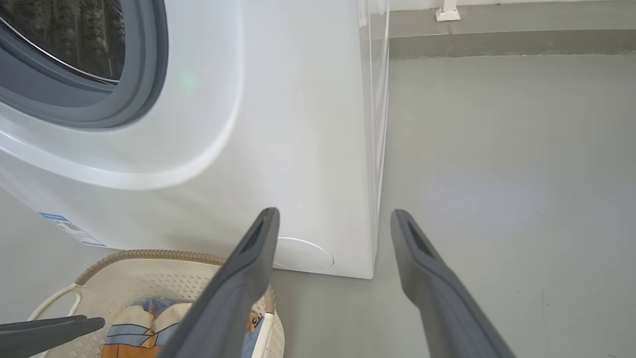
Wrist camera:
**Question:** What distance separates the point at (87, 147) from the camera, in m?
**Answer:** Approx. 0.330 metres.

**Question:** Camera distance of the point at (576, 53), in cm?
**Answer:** Approx. 75.3 centimetres.

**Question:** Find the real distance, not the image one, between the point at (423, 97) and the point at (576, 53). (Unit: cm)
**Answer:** Approx. 49.1 centimetres.

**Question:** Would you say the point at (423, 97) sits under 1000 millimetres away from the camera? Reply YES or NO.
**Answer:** YES.

